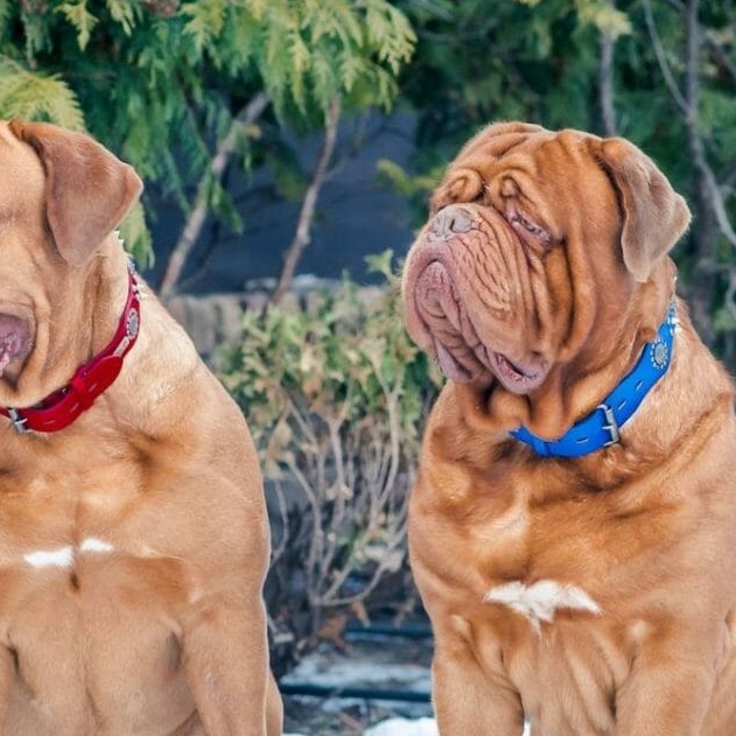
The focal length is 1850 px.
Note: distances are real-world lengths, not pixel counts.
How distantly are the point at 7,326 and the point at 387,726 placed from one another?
2469mm

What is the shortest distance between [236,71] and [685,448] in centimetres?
328

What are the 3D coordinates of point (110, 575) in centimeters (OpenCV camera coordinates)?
(-49, 39, 348)

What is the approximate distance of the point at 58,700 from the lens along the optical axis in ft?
11.8

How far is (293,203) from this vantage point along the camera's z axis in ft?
27.1

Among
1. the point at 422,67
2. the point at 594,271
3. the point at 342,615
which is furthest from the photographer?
the point at 422,67

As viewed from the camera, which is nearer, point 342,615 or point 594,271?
point 594,271

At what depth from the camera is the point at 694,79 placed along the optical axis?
7522mm

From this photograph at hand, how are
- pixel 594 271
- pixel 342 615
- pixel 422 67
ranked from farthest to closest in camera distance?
pixel 422 67 > pixel 342 615 > pixel 594 271

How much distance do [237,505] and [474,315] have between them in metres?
0.65

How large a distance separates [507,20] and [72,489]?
174 inches

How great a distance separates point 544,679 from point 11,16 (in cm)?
308

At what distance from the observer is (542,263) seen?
327cm

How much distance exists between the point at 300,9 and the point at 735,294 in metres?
3.02

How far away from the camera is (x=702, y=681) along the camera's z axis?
3.30 metres

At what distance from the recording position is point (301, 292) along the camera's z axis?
26.4 ft

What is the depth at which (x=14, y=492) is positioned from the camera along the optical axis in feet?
11.4

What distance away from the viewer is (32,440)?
3514 millimetres

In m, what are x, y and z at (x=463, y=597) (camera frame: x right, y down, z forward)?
(0.18, 0.42, 3.40)

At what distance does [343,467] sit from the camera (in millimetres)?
5669

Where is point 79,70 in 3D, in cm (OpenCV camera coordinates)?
(-89, -92, 575)

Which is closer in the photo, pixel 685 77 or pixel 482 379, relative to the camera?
pixel 482 379

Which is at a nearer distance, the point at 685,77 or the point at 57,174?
the point at 57,174
